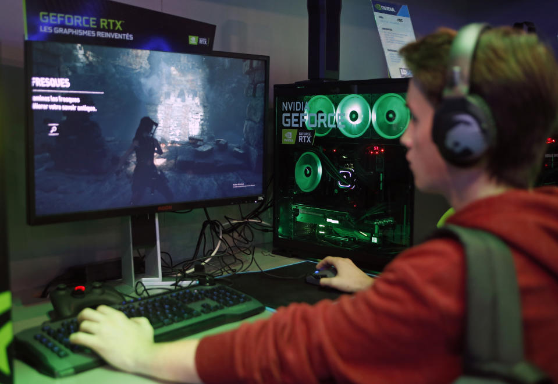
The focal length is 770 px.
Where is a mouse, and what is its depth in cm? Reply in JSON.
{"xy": [320, 274], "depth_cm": 177.0}
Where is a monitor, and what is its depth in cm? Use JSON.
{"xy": [142, 135], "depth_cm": 171.6}
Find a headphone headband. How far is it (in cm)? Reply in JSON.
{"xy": [462, 107], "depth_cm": 118.0}
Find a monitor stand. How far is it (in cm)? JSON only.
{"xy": [151, 249], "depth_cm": 181.1}
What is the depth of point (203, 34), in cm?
188.4
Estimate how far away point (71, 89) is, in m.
1.596
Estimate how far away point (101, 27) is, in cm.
169.3
